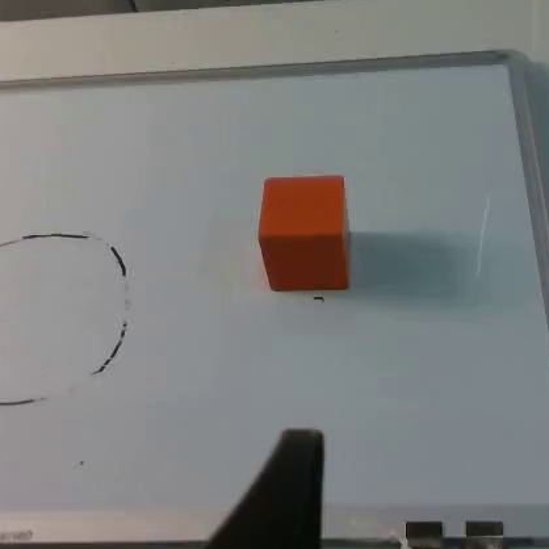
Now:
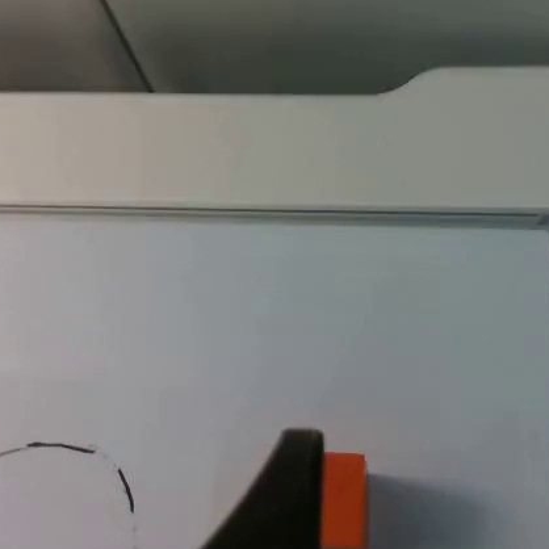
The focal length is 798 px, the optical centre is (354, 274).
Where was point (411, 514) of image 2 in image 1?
[391, 257]
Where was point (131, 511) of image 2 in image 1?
[124, 275]
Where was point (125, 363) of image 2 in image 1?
[120, 177]
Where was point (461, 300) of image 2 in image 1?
[430, 114]
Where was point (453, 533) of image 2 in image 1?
[432, 267]
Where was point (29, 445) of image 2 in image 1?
[25, 238]
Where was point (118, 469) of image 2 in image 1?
[111, 247]
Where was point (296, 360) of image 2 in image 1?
[280, 164]
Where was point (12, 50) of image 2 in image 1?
[24, 2]
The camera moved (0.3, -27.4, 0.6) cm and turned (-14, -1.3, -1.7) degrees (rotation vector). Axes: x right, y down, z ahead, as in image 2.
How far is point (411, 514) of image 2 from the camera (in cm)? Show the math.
In image 1: (391, 257)
Lens distortion: small
With the camera's turn undone = (391, 257) rotated by (14, 1.3, 1.7) degrees = (414, 58)
Disparity in y = 58 - 514 = -456 px
Pixels from centre = 58 - 274 = -216 px
Depth = (focal length * move down - pixels from centre * move ahead) / disparity = (798 * (-27.4) - (-216) * 0.6) / (-456) = (-21865.2 - (-129.6)) / (-456) = -21735.6 / (-456) = 47.7 cm
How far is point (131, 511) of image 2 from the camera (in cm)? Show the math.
In image 1: (124, 275)
Lens distortion: small
With the camera's turn undone = (124, 275) rotated by (14, 1.3, 1.7) degrees = (140, 70)
Disparity in y = 70 - 511 = -441 px
Pixels from centre = 70 - 274 = -204 px
Depth = (focal length * move down - pixels from centre * move ahead) / disparity = (798 * (-27.4) - (-204) * 0.6) / (-441) = (-21865.2 - (-122.4)) / (-441) = -21742.8 / (-441) = 49.3 cm
